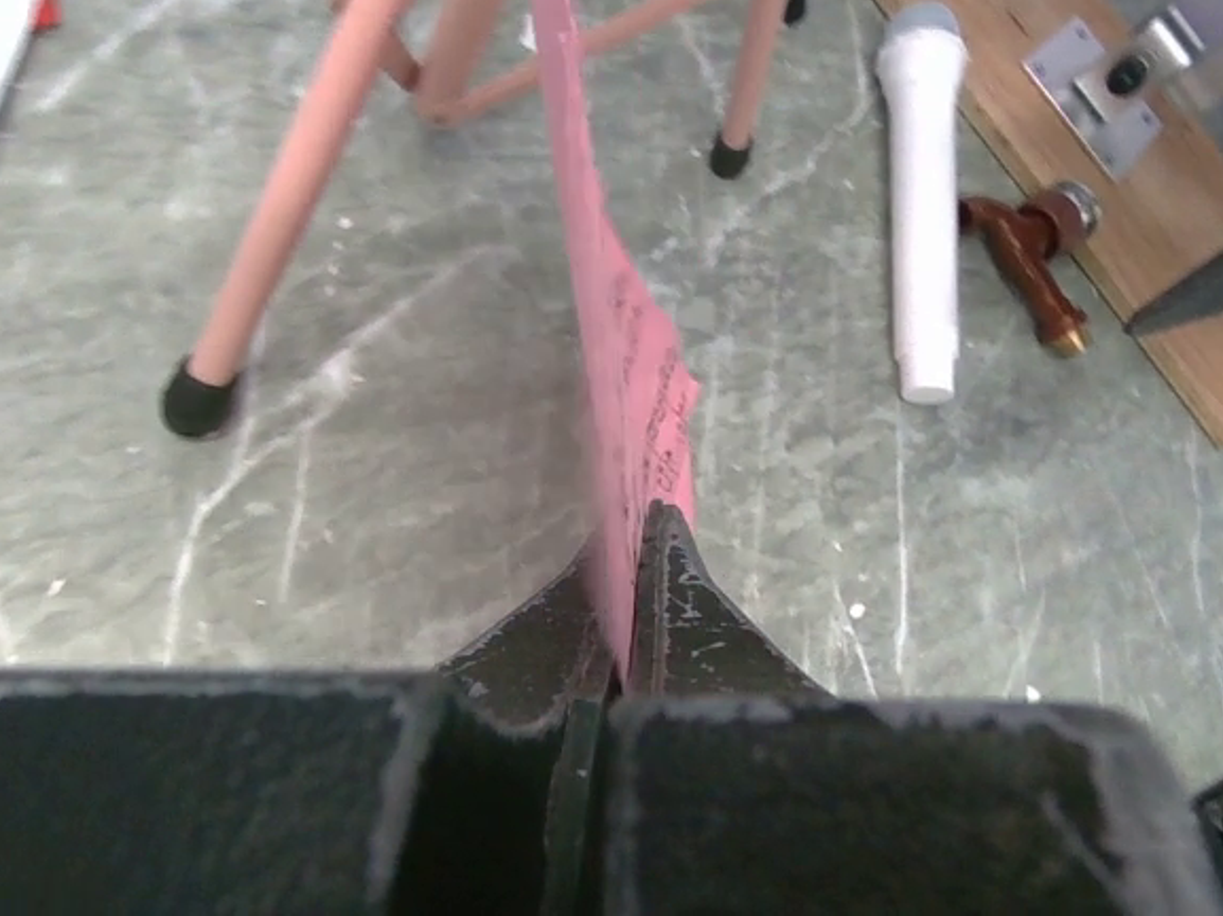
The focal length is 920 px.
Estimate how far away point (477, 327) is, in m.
0.358
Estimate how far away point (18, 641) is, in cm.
25.8
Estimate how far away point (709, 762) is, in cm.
3.2
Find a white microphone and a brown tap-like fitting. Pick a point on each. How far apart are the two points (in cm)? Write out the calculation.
White microphone: pixel (923, 58), depth ≈ 49.1 cm
Brown tap-like fitting: pixel (1035, 232), depth ≈ 51.3 cm
Offset in the image plane ≈ 11.3 cm
Depth offset = 51.3 − 49.1 = 2.2 cm
Total distance = √(offset in the image plane² + depth offset²) = √(11.3² + 2.2²) = 11.5 cm
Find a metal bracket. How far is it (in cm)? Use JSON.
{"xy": [1115, 136], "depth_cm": 60.5}
